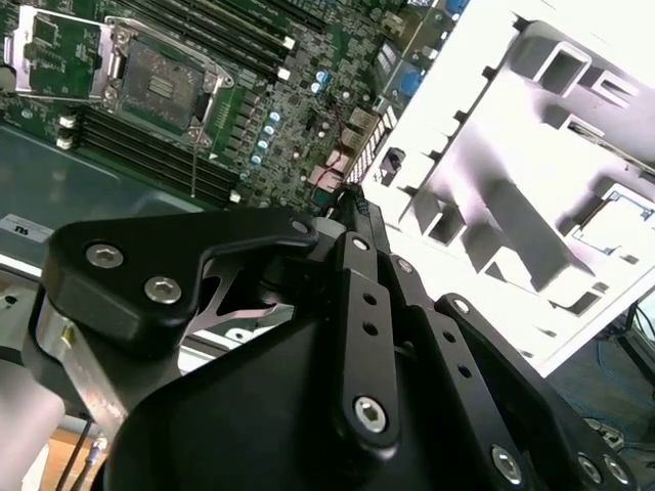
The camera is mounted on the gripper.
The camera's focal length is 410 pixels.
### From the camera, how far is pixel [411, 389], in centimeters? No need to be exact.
In camera coordinates, pixel [411, 389] has a depth of 9 centimeters.

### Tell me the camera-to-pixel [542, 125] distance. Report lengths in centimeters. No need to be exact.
The estimated depth of pixel [542, 125] from the camera is 34 centimeters.

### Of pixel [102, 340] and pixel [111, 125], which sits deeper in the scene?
Seen from the camera, of pixel [102, 340] and pixel [111, 125] the further one is pixel [111, 125].

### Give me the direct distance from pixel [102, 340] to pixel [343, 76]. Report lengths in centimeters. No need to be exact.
Measured in 3D, the distance from pixel [102, 340] to pixel [343, 76] is 29 centimeters.

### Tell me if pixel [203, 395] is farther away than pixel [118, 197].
no

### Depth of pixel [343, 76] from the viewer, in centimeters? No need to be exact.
The range from the camera to pixel [343, 76] is 32 centimeters.

